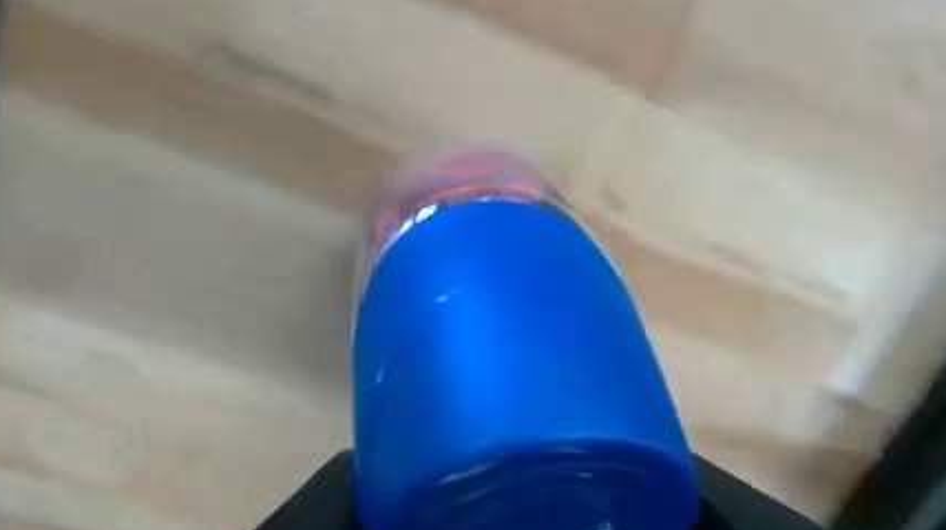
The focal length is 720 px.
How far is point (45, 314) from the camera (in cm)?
16.2
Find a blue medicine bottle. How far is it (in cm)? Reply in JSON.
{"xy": [513, 467], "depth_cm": 7.7}
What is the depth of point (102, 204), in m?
0.153
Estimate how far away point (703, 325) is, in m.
0.178
